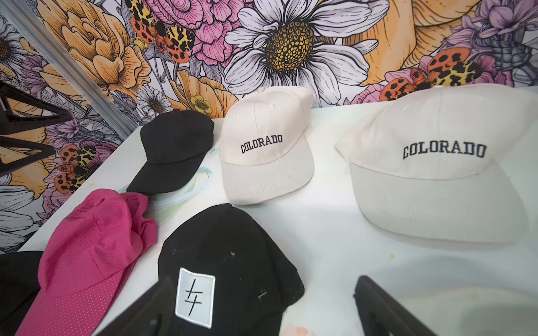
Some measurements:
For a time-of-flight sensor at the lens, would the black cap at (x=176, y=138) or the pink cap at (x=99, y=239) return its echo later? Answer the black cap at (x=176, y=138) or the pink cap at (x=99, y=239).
The black cap.
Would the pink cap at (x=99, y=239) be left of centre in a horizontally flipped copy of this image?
No.
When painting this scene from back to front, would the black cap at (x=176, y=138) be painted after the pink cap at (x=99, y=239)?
No.
